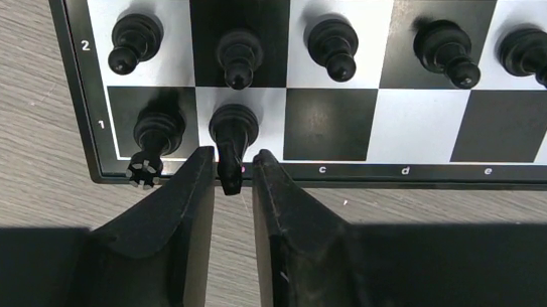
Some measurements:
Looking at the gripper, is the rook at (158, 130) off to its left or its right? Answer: left
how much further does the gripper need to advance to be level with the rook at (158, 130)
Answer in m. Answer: 0.01 meters
